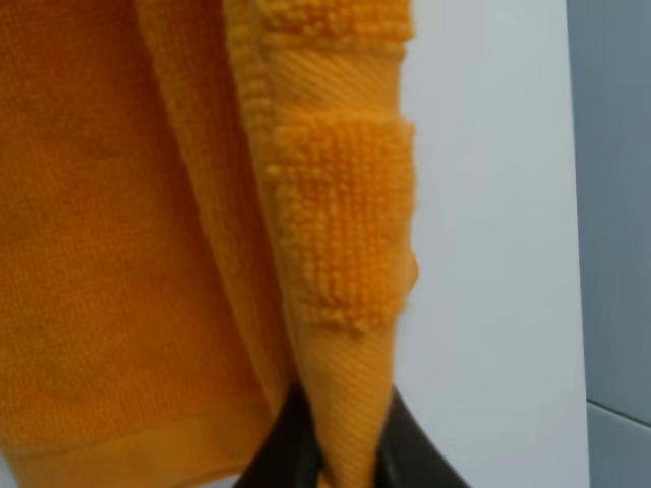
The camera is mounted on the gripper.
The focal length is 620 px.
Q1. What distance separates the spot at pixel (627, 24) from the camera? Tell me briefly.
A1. Around 34.7 centimeters.

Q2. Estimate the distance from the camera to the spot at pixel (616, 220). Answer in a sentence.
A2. It's 39.3 centimeters away.

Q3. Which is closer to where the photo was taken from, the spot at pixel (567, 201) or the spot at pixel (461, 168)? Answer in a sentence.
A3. It looks like the spot at pixel (461, 168) is nearer.

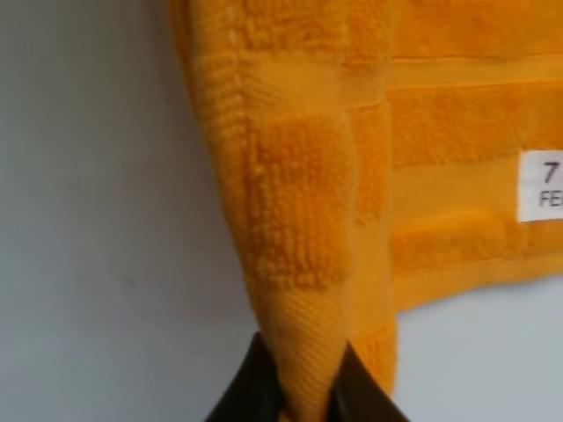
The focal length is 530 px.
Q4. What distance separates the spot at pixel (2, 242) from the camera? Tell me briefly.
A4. Around 16.9 centimeters.

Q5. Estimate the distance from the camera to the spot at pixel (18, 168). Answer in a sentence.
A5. It's 16.1 centimeters away.

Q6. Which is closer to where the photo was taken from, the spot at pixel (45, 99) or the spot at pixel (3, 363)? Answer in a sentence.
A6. It looks like the spot at pixel (45, 99) is nearer.

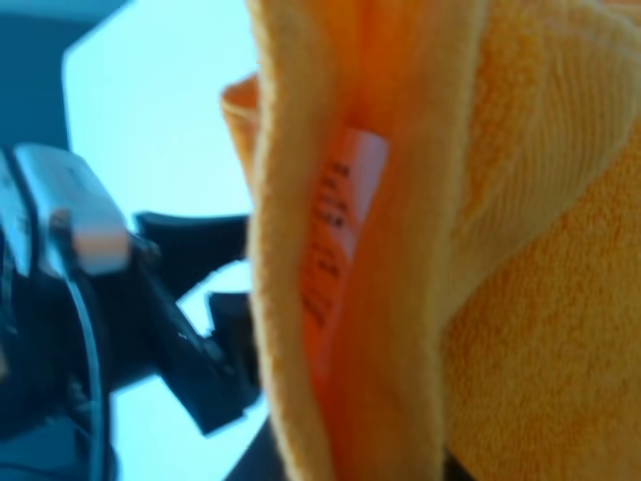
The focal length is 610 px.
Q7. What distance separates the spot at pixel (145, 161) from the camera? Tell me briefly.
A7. Around 48.7 centimeters.

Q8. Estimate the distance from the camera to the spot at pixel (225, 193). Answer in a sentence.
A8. It's 39.0 centimeters away.

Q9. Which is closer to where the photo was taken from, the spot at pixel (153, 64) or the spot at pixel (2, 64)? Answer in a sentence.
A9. It looks like the spot at pixel (153, 64) is nearer.

